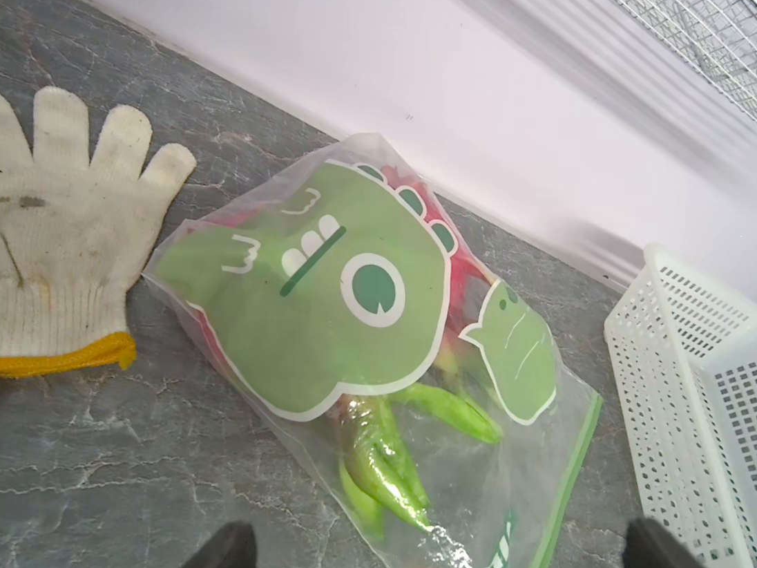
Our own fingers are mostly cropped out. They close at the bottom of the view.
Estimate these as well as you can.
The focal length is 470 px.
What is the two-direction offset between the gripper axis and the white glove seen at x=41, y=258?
Move the gripper 23.2 cm left and 2.5 cm down.

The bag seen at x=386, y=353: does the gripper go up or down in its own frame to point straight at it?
In the tool frame, pointing straight at the bag seen at x=386, y=353 requires the gripper to move down.

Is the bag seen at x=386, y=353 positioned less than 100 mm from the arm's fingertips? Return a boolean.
False

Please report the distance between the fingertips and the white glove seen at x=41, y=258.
30.1 cm, roughly.

